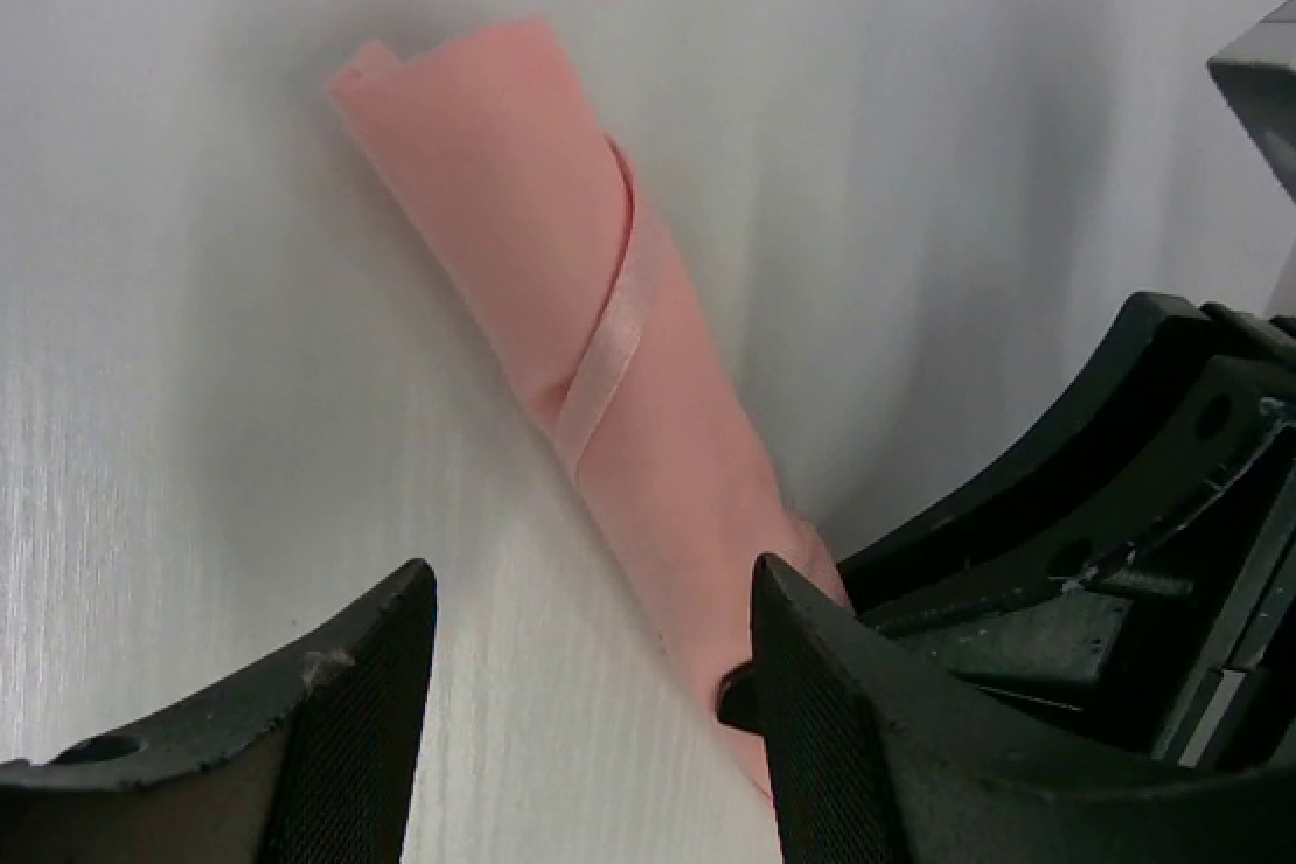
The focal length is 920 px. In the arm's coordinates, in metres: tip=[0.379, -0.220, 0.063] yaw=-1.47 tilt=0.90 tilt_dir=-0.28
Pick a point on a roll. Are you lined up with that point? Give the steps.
Roll: at (582, 318)
Going straight down, the gripper lands at: (480, 534)
Offset right in the picture ~ 0.008 m
Offset up in the picture ~ 0.043 m
Picture right, in the arm's axes = (cos(yaw), sin(yaw)) = (cos(-1.47), sin(-1.47)) = (0.101, -0.995)
Picture up, in the arm's axes = (-sin(yaw), cos(yaw)) = (0.995, 0.101)
Move = offset right * picture right + offset up * picture up = 0.008 * (0.101, -0.995) + 0.043 * (0.995, 0.101) = (0.044, -0.004) m
New position = tip + move = (0.379, -0.220) + (0.044, -0.004) = (0.423, -0.224) m
Length of the move = sqrt(0.044**2 + (-0.004)**2) = 0.044 m
Lined up (within 0.02 m)? 0.044 >= 0.02, so no
